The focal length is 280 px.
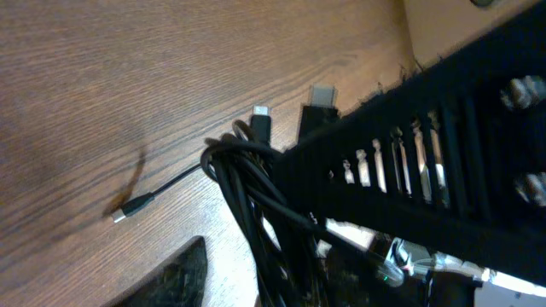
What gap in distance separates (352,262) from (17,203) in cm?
18.0

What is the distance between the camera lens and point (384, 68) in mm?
579

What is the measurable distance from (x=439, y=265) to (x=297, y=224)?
0.417 meters

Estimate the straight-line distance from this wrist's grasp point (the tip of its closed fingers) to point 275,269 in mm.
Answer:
8

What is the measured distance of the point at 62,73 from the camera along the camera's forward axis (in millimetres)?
169

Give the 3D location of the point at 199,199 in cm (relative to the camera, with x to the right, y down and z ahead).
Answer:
(-6.3, 3.9, 23.6)

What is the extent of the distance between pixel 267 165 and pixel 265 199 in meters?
0.012

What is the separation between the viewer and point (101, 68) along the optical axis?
185 mm

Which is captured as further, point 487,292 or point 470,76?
point 487,292

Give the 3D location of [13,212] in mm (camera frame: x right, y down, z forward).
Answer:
(-142, 32, 150)

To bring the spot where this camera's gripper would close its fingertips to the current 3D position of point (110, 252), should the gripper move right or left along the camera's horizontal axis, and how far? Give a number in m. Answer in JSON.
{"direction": "left", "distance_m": 0.108}

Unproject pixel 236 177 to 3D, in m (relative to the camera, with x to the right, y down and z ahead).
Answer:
(-0.013, 0.008, 0.097)

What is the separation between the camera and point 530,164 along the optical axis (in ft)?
0.213

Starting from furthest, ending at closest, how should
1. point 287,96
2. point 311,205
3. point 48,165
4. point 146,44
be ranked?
point 287,96
point 146,44
point 48,165
point 311,205

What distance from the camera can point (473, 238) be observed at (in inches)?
2.62

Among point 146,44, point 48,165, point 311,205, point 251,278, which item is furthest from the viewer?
point 251,278

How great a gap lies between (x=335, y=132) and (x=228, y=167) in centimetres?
4.0

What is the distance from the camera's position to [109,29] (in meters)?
0.190

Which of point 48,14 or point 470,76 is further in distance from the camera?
point 48,14

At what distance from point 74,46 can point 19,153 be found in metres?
0.073

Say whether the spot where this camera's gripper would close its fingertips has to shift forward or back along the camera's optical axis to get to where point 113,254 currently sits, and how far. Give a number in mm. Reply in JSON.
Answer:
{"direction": "forward", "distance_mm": 90}

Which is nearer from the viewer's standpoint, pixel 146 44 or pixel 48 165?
pixel 48 165

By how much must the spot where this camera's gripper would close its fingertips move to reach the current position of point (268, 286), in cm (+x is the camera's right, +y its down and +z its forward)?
(-0.1, 1.4, 0.4)

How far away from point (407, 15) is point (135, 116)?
776 millimetres

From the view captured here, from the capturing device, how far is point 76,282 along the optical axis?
169mm

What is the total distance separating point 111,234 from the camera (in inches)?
7.28

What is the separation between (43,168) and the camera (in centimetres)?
16.0
